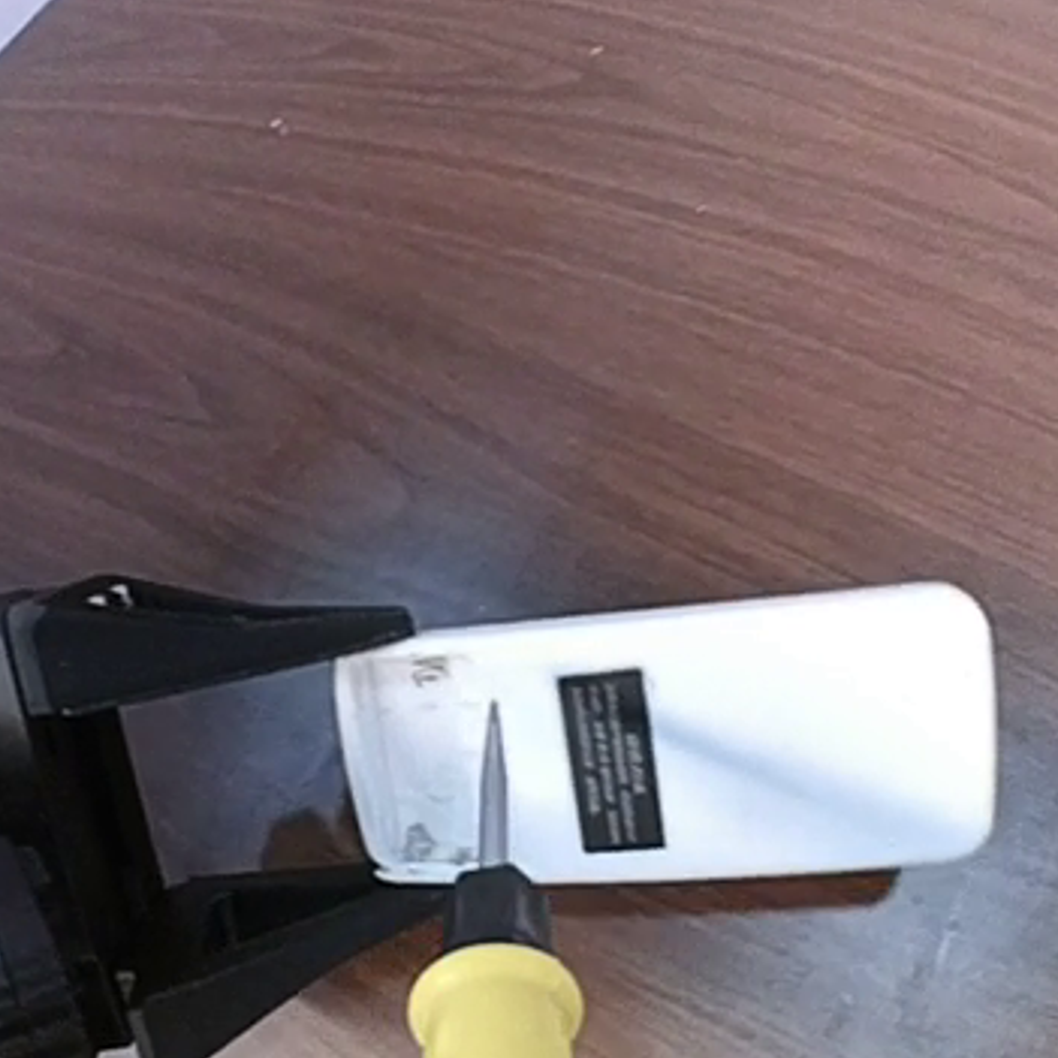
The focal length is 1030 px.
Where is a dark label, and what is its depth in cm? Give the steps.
Location: (604, 709)
Opposite edges: (600, 672), (625, 849)
Size in pixels = sqrt((625 - 600)**2 + (849 - 672)**2) = 179 px
True size ~ 3.6 cm
Depth = focal length * true size / size in pixels = 1030 * 3.6 / 179 = 20.7 cm
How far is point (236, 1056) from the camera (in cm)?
26.6
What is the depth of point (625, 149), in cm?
35.6
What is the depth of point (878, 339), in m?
0.299
